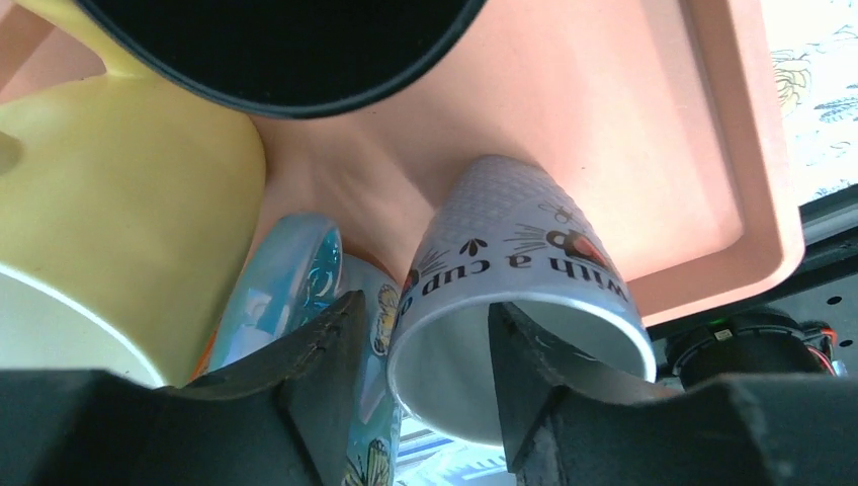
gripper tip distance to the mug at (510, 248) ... 0.05 m
